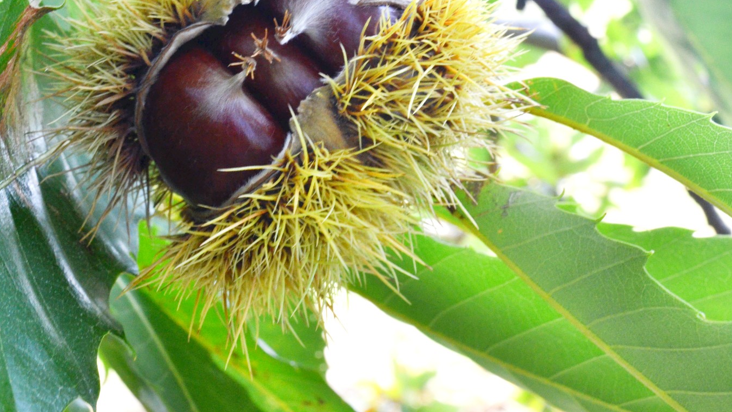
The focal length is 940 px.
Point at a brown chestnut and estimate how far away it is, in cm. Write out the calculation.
Pixel: (206, 128)
Edges: (176, 55), (233, 192)
Size in pixels = sqrt((233 - 176)^2 + (192 - 55)^2) = 148 px
Real size ≈ 2.4 cm
Distance from the camera = focal length * real size / size in pixels = 940 * 2.4 / 148 = 15.2 cm
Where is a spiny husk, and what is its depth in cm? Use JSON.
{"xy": [372, 94], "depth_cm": 15.0}
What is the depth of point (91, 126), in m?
0.164
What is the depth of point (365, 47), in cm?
15.3
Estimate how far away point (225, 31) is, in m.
0.159
